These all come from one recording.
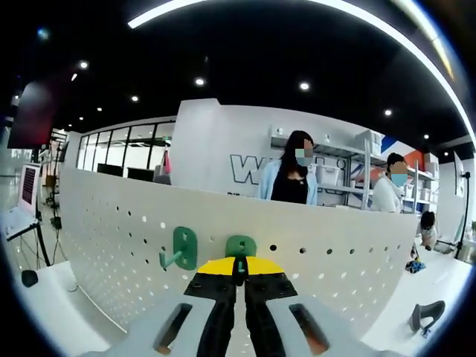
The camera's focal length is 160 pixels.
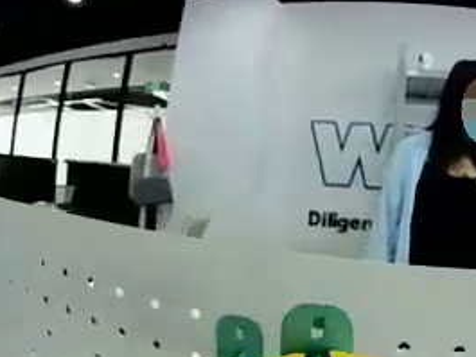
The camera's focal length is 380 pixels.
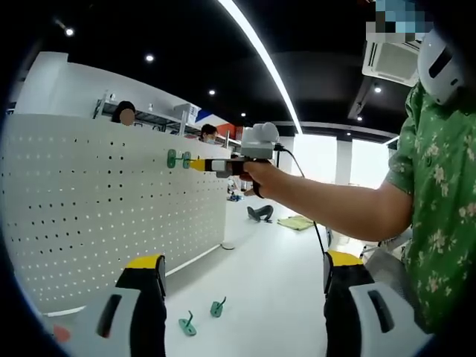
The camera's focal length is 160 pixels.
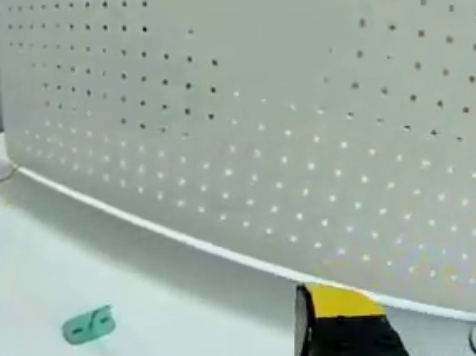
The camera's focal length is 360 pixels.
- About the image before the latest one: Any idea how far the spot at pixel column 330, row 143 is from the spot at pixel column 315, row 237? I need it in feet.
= 17.2
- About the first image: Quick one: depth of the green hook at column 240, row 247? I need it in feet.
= 0.4
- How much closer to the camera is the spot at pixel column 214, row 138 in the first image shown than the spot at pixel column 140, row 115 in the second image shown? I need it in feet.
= 4.0
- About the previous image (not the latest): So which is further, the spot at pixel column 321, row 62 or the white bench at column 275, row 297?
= spot at pixel column 321, row 62
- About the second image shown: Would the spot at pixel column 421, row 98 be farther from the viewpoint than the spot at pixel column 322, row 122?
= No
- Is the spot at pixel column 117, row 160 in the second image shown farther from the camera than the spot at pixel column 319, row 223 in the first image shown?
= Yes
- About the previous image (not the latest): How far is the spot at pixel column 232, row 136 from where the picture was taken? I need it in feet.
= 16.1
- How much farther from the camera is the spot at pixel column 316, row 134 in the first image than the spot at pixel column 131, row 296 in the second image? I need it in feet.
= 7.2
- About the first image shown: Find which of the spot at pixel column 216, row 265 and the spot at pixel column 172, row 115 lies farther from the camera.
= spot at pixel column 172, row 115
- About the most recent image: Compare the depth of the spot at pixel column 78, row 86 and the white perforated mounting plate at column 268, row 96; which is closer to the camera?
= white perforated mounting plate at column 268, row 96
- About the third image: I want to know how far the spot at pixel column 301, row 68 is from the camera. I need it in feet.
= 7.0
